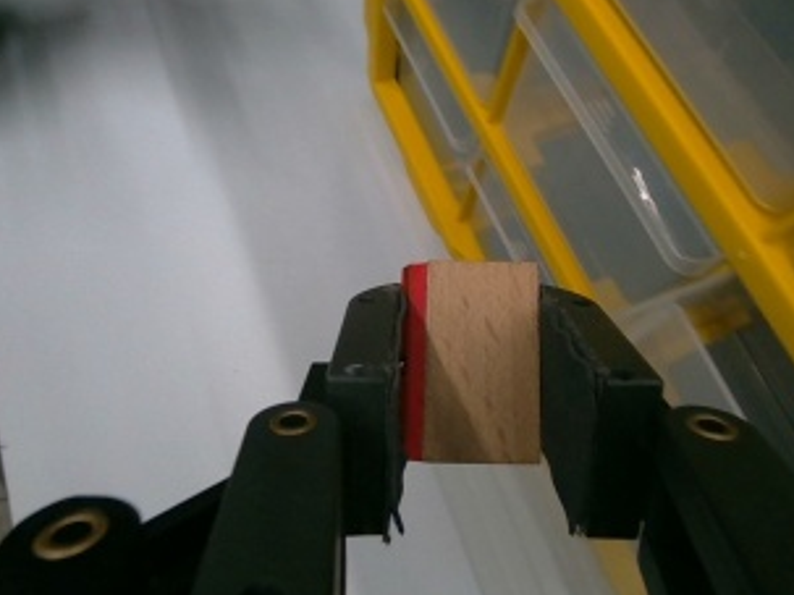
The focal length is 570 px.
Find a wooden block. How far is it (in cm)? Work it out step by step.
Pixel: (470, 328)
Edge pixels: (471, 263), (471, 462)
Span in pixels = 462 - 263 = 199 px
Real span ≈ 2.8 cm
Distance from the camera = focal length × real span / span in pixels = 570 × 2.8 / 199 = 8.0 cm
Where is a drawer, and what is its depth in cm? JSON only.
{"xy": [575, 176], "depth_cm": 22.9}
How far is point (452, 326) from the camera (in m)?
0.083
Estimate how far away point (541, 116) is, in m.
0.237
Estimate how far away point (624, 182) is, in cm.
18.0
